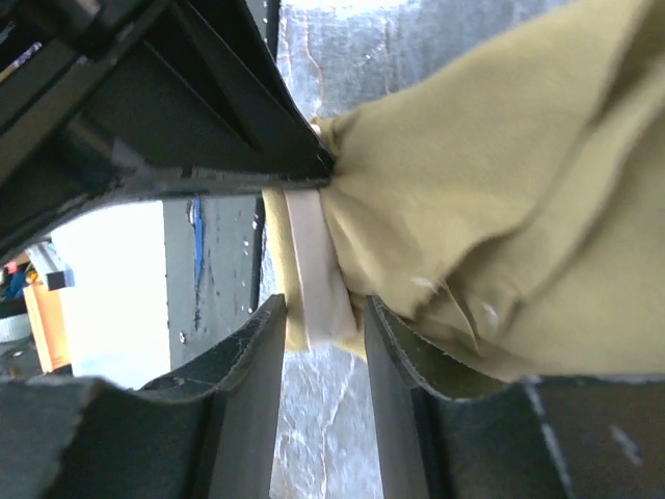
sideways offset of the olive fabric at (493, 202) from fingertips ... Right 1.8 inches
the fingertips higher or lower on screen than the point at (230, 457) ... Higher
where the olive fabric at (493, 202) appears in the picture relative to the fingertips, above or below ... Above
